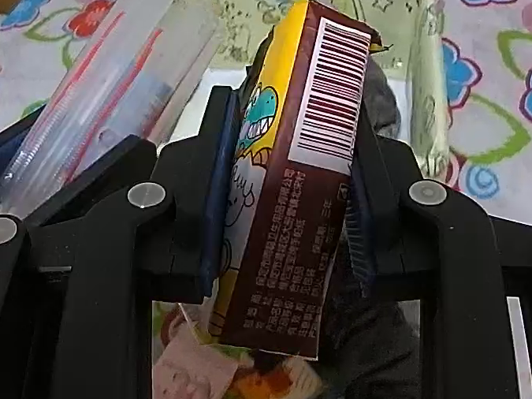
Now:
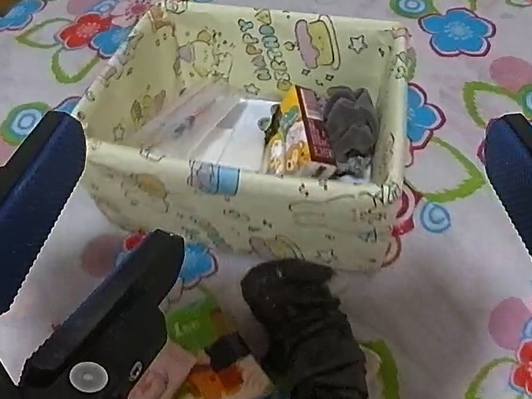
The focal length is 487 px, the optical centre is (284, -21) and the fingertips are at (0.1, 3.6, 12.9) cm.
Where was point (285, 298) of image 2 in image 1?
[331, 287]
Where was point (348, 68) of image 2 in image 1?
[374, 28]
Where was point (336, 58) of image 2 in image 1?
[361, 18]
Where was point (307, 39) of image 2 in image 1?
[327, 0]
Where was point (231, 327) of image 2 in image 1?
[274, 324]
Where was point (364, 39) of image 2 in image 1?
out of view
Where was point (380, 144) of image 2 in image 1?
[416, 110]
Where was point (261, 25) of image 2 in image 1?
out of view
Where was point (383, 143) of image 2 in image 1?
[421, 108]
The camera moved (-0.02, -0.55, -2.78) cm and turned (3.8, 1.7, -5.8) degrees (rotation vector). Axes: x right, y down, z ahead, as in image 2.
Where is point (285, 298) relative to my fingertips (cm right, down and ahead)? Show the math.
Same point in image 1: (331, 287)
Lens distortion: too large to triangulate
Depth by eye: about 22.7 cm
Right of the camera: about 0.1 cm
Down from the camera: about 17.6 cm
From the fingertips = (right, down, depth) - fingertips = (0.1, 17.6, 22.7) - (0.1, 3.6, 12.9) = (0.0, 14.0, 9.8) cm
Between the fingers? no
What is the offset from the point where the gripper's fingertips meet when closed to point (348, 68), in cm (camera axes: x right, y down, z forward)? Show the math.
Same point in image 1: (374, 28)
Lens distortion: small
With the camera's turn undone = (374, 28) rotated by (-3.8, -1.7, 5.8) degrees = (353, 69)
Parallax in x = 353 - 348 = 5 px, too small to triangulate
Depth by eye: about 36.3 cm
Right of the camera: about 4.9 cm
Down from the camera: about 6.8 cm
From the fingertips = (right, down, depth) - fingertips = (4.9, 6.8, 36.3) - (0.1, 3.6, 12.9) = (4.8, 3.2, 23.4) cm
Between the fingers? no
